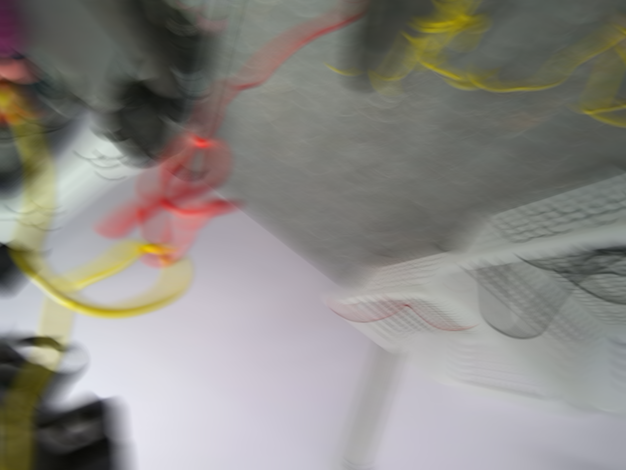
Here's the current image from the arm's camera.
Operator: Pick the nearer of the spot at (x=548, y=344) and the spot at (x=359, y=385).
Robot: spot at (x=548, y=344)
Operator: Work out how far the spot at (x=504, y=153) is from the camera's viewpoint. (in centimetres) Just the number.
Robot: 34.2
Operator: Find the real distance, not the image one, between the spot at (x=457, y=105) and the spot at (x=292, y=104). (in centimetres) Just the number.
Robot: 19.5
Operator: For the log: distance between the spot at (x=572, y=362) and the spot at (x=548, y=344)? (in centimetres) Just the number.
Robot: 5.2
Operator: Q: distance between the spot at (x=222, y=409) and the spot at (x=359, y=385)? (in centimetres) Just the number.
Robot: 38.2
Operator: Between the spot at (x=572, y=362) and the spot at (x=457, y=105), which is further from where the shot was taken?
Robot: spot at (x=572, y=362)
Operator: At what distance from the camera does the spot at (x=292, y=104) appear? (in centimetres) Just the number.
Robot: 40.1
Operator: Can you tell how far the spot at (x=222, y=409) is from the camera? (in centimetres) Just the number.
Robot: 65.1
